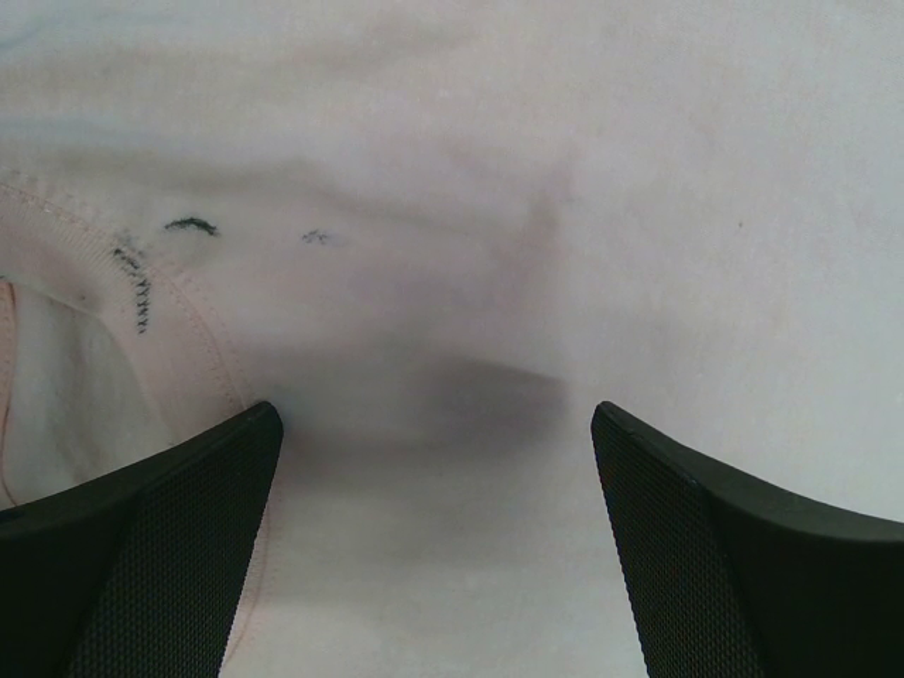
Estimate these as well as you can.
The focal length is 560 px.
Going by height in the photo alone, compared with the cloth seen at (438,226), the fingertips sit lower.
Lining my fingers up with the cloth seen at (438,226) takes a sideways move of 2mm to the right.
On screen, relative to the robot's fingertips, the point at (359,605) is lower.
